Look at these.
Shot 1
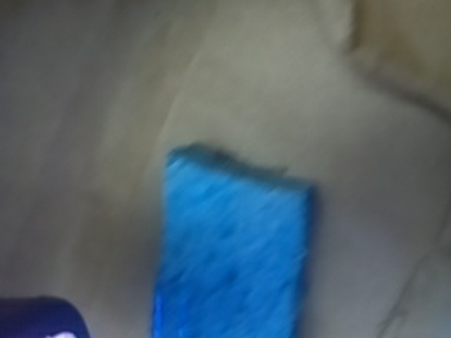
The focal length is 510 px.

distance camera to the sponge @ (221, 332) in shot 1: 9 centimeters
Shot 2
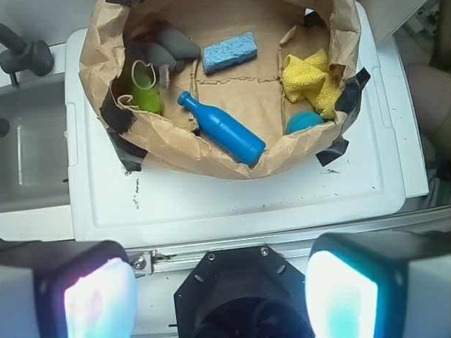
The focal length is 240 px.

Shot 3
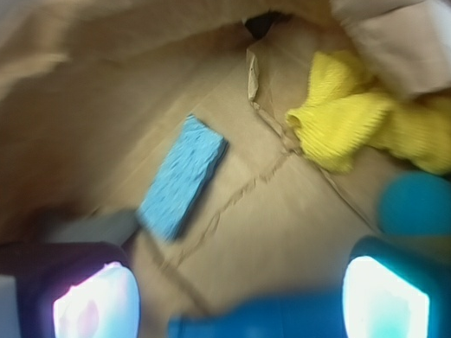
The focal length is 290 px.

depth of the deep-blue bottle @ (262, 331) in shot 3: 13 centimeters
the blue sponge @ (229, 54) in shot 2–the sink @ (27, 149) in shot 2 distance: 30 centimeters
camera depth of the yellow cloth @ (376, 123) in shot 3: 14 centimeters
